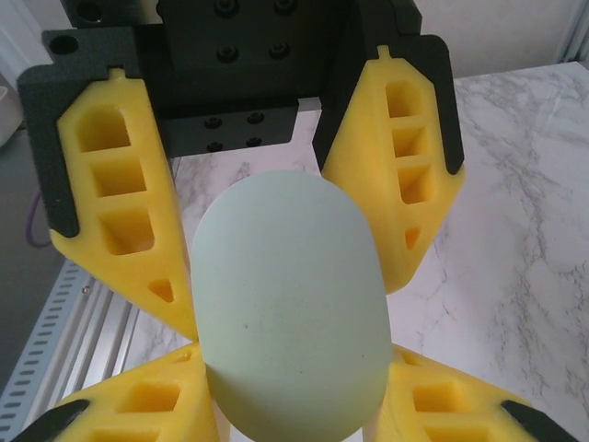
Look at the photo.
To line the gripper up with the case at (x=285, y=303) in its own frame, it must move 2.5 cm up.
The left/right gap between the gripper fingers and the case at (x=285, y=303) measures 0.3 cm to the left.
